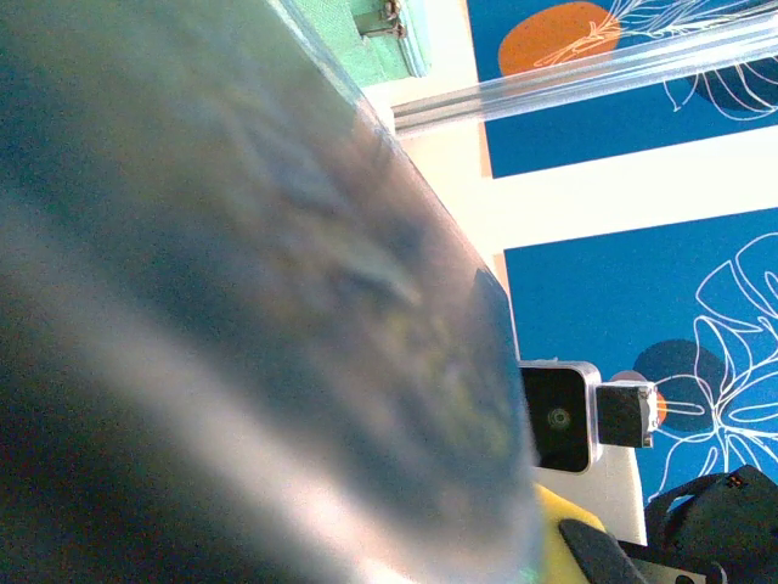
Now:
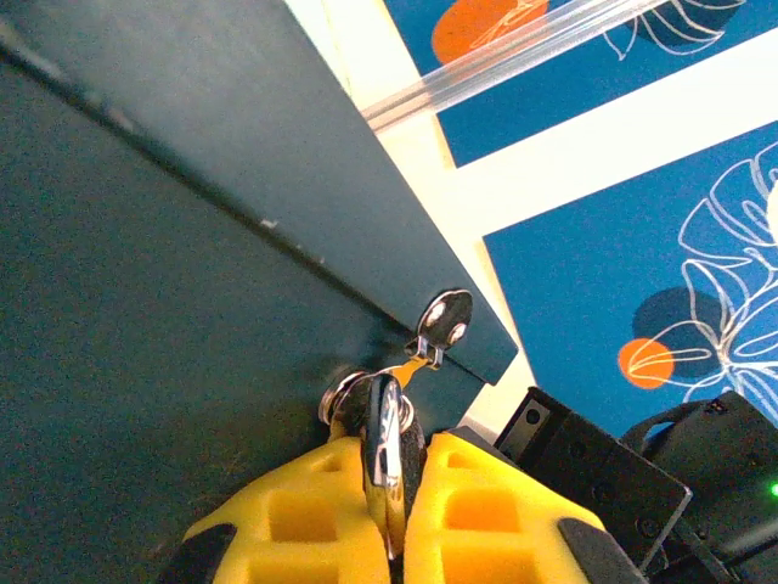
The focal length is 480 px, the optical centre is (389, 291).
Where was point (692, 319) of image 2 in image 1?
[693, 374]
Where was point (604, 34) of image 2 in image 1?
[664, 83]
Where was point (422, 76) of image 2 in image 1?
[480, 81]
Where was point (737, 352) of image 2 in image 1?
[730, 415]
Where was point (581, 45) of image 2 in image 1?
[640, 89]
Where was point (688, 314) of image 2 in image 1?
[690, 368]
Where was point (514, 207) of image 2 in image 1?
[541, 228]
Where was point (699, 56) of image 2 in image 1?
[752, 125]
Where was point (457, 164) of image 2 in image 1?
[494, 175]
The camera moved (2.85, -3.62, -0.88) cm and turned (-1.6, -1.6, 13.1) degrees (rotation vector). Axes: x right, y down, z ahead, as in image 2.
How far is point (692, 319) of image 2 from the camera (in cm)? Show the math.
Same point in image 1: (693, 374)
Lens distortion: small
With the camera's turn undone = (693, 374) rotated by (1.6, 1.6, -13.1) degrees = (721, 288)
Shift in y = 288 - 319 = -31 px
Pixels from centre = 288 - 291 = -3 px
Depth = (focal length · move down - pixels from centre · move ahead) / shift = (480 · (-3.62) - (-3) · (-0.88)) / (-31) = (-1737.6 - 2.64) / (-31) = -1740.24 / (-31) = 56.1 cm
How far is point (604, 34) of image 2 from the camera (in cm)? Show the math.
Same point in image 1: (664, 83)
Lens distortion: small
With the camera's turn undone = (664, 83) rotated by (1.6, 1.6, -13.1) degrees = (628, 3)
Shift in y = 3 - 34 = -31 px
Pixels from centre = 3 - 291 = -288 px
Depth = (focal length · move down - pixels from centre · move ahead) / shift = (480 · (-3.62) - (-288) · (-0.88)) / (-31) = (-1737.6 - 253.44) / (-31) = -1991.04 / (-31) = 64.2 cm
